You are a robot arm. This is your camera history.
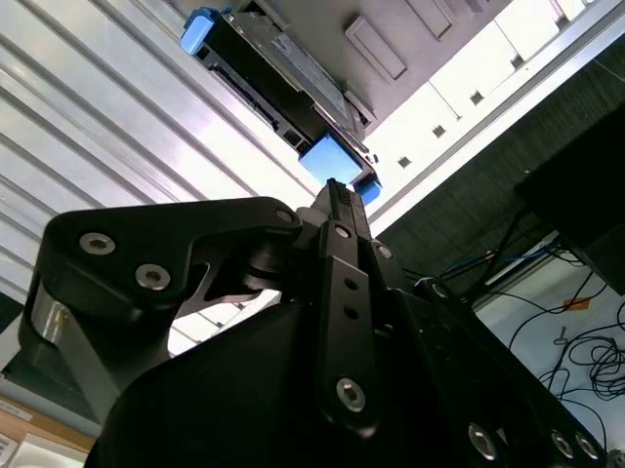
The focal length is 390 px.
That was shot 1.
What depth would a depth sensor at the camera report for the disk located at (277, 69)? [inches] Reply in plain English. The picture puts the disk located at (277, 69) at a depth of 6.8 inches.
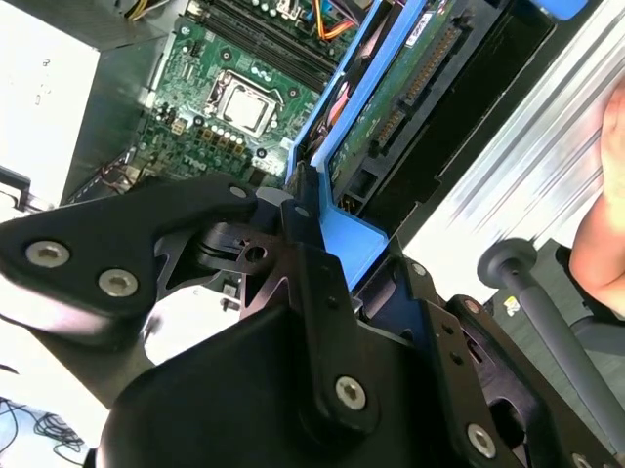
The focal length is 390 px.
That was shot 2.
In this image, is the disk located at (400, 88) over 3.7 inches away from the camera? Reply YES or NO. YES
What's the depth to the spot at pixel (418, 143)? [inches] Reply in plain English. The distance from the camera to the spot at pixel (418, 143) is 5.1 inches.
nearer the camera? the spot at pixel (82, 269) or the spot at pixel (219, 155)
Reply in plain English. Depth-wise, of the spot at pixel (82, 269) and the spot at pixel (219, 155), the nearer is the spot at pixel (82, 269).
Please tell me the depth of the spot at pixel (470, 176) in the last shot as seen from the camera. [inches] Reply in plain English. The distance between the lens and the spot at pixel (470, 176) in the last shot is 18.5 inches.
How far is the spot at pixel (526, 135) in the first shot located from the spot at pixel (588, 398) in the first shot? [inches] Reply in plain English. distance from the spot at pixel (526, 135) in the first shot to the spot at pixel (588, 398) in the first shot is roughly 41.5 inches
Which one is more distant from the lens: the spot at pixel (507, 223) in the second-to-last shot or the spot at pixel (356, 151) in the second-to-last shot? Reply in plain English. Between the spot at pixel (507, 223) in the second-to-last shot and the spot at pixel (356, 151) in the second-to-last shot, the greater distance from the camera belongs to the spot at pixel (507, 223) in the second-to-last shot.
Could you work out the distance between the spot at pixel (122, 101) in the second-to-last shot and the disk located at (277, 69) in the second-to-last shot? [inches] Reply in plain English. The spot at pixel (122, 101) in the second-to-last shot and the disk located at (277, 69) in the second-to-last shot are 8.6 inches apart.
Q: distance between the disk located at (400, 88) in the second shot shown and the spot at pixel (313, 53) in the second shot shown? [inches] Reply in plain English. Straight-line distance, the disk located at (400, 88) in the second shot shown to the spot at pixel (313, 53) in the second shot shown: 11.1 inches.
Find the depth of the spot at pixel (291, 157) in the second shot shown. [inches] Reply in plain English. Along the camera's viewing axis, the spot at pixel (291, 157) in the second shot shown is 8.9 inches out.
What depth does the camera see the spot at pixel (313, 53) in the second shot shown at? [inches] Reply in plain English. The camera is separated from the spot at pixel (313, 53) in the second shot shown by 14.7 inches.
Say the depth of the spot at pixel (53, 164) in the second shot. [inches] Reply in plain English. Looking through the camera, the spot at pixel (53, 164) in the second shot is about 11.3 inches away.
